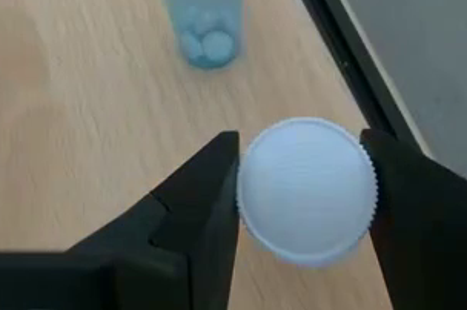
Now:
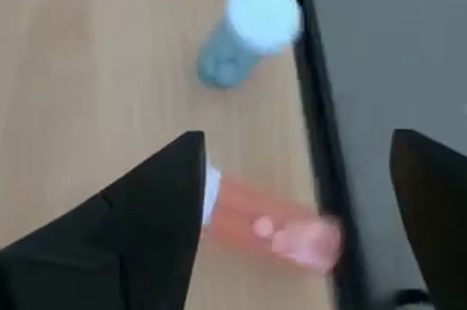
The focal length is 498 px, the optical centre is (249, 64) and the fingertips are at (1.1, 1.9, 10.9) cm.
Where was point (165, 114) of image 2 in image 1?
[154, 127]
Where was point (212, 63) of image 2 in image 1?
[195, 39]
